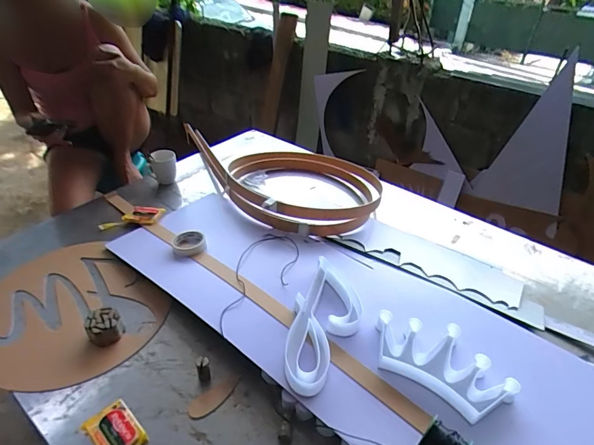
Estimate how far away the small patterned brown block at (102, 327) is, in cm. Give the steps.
Opposite edges: (104, 307), (104, 347)
Actual size ≈ 8.8 cm
Size in the image = 347 - 307 = 40 px
Focal length ≈ 390 px
Distance = focal length · actual size / size in the image = 390 · 8.8 / 40 = 85.8 cm
